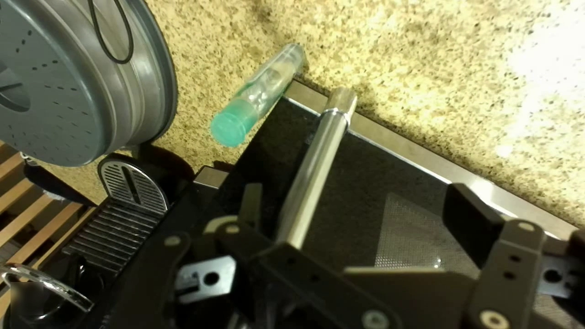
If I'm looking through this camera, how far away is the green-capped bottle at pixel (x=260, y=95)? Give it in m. 0.220 m
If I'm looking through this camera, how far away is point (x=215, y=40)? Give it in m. 0.302 m
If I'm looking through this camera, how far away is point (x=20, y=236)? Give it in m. 0.887 m
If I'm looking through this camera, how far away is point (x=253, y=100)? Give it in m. 0.216 m
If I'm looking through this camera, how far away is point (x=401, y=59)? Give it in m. 0.260 m
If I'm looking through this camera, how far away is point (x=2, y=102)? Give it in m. 0.331 m
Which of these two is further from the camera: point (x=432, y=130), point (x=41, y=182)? point (x=41, y=182)
